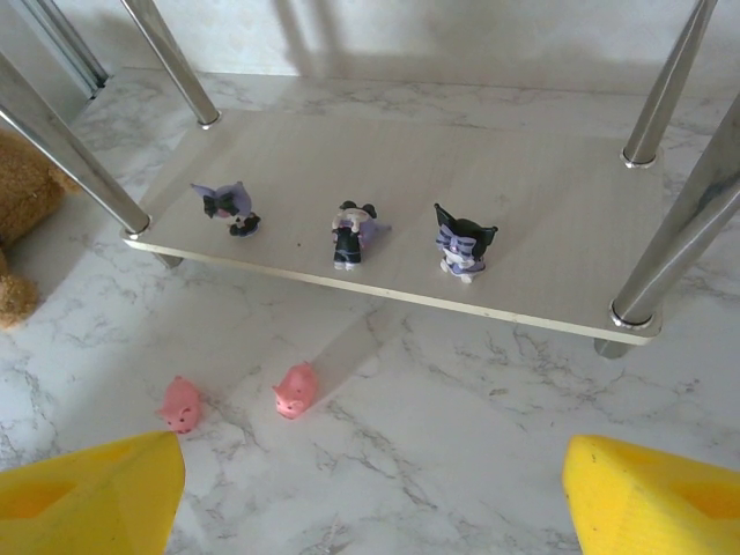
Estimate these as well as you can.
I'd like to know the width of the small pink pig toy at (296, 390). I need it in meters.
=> Approx. 0.045 meters
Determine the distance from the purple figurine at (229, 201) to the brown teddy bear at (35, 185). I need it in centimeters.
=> Approx. 32.6 centimeters
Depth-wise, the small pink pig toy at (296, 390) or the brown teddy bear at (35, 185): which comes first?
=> The small pink pig toy
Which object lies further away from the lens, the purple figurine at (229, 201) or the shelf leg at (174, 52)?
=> The shelf leg
